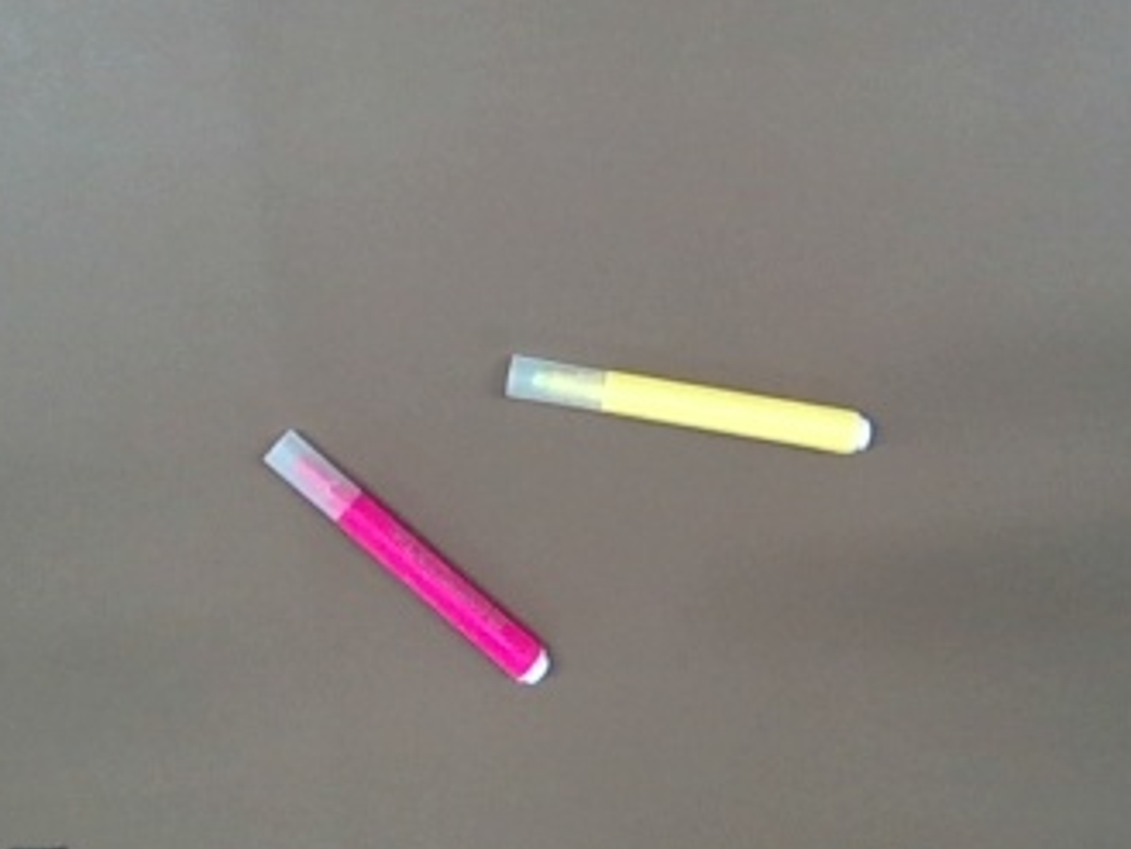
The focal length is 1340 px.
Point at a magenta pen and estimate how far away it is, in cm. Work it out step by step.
Pixel: (379, 534)
Edges: (276, 442), (542, 675)
Apparent size = sqrt((542 - 276)**2 + (675 - 442)**2) = 354 px
Real size ~ 13.3 cm
Distance from the camera = focal length * real size / apparent size = 1340 * 13.3 / 354 = 50.3 cm
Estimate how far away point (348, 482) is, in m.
0.498
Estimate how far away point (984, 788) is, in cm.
51.8
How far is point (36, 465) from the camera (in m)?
0.502
